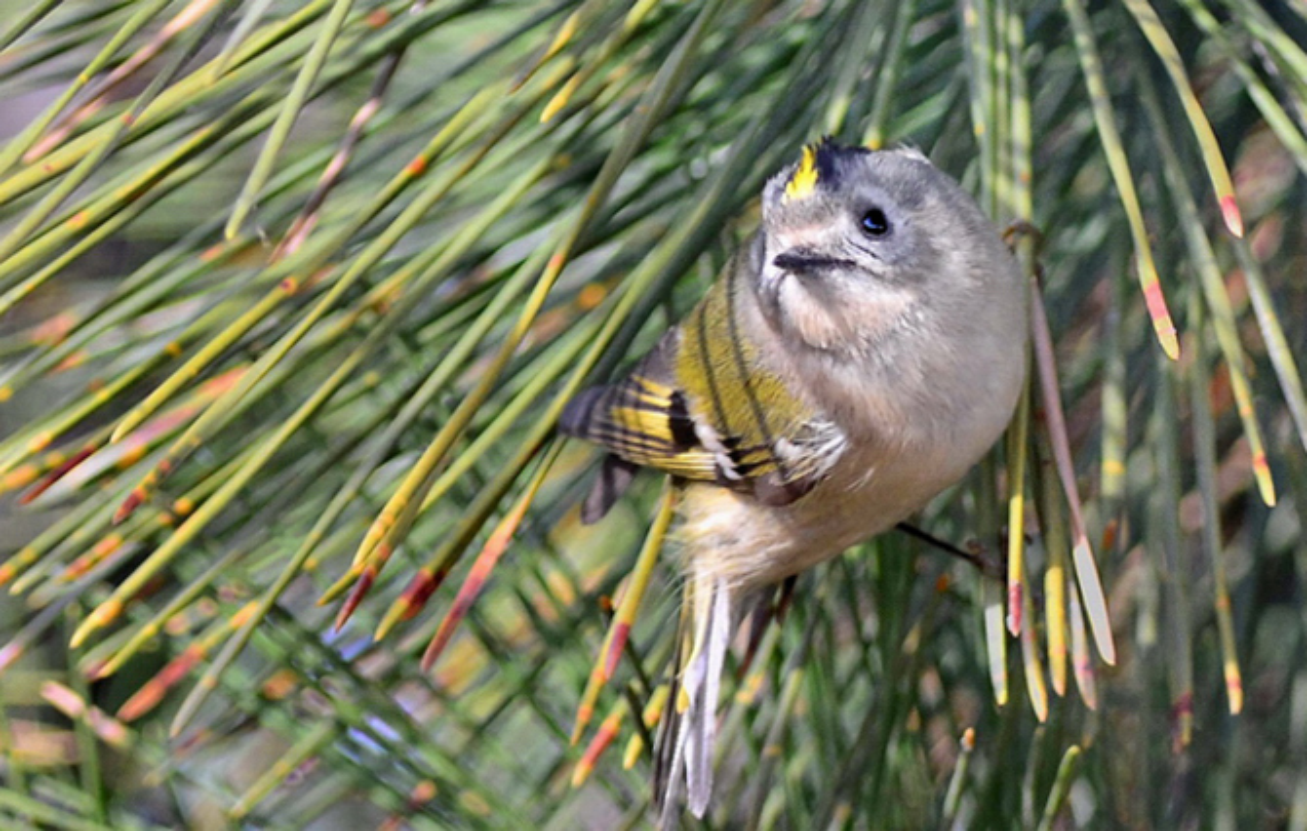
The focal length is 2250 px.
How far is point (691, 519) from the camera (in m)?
0.329
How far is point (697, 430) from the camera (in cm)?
31.0
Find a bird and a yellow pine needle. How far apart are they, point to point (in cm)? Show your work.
Bird: at (812, 395), depth ≈ 30.6 cm
Yellow pine needle: at (1214, 301), depth ≈ 23.0 cm
Difference in the image plane ≈ 3.7 cm
Depth difference = 30.6 - 23.0 = 7.6 cm
Straight-line distance = √(difference in the image plane² + depth difference²) = √(3.7² + 7.6²) = 8.5 cm
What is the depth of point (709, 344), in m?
0.309
